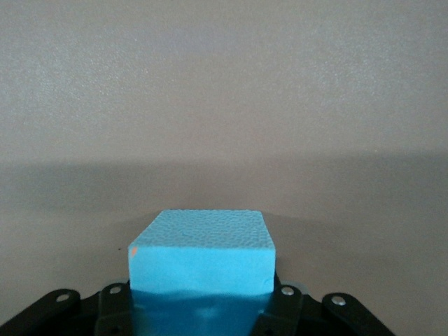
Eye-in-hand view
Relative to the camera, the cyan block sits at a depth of 0.11m.
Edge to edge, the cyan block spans 0.06m.
